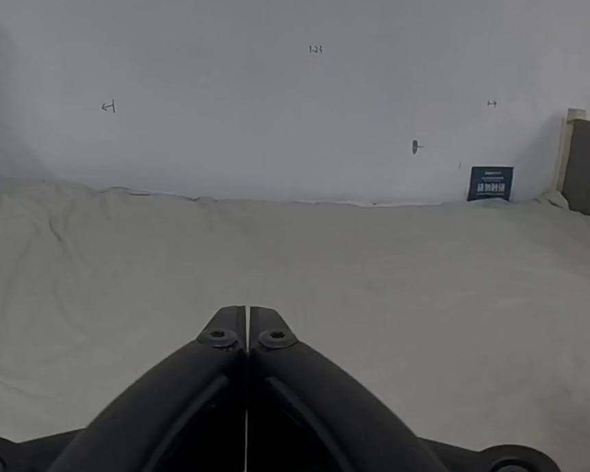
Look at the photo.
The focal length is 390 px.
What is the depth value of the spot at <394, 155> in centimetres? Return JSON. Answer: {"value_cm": 119.8}
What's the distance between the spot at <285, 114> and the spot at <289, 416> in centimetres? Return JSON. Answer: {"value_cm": 111.7}
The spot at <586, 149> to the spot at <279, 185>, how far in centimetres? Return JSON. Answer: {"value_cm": 102.9}
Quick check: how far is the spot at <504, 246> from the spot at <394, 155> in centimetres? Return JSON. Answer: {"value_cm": 46.5}
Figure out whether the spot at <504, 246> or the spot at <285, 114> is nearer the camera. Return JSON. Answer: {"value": "spot at <504, 246>"}
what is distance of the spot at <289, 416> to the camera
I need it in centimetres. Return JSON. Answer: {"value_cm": 8.0}
